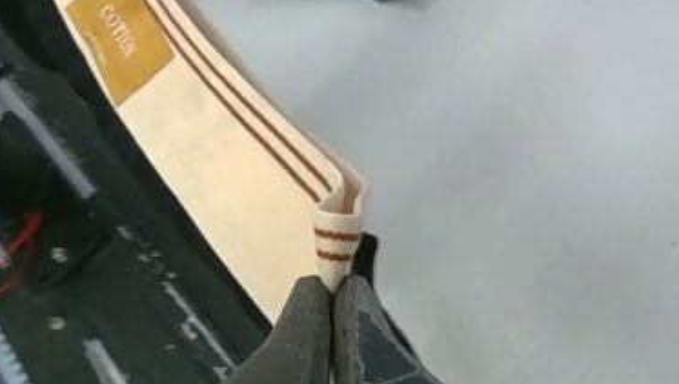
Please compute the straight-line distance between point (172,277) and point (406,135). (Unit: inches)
~7.2 inches

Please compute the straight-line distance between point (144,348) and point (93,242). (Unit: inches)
~3.9 inches

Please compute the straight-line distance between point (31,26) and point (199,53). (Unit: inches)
~5.7 inches

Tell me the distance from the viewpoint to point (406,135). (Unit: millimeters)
~516 millimeters

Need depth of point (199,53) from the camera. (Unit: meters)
~0.220 meters

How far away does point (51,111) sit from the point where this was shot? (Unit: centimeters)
~66.6 centimeters

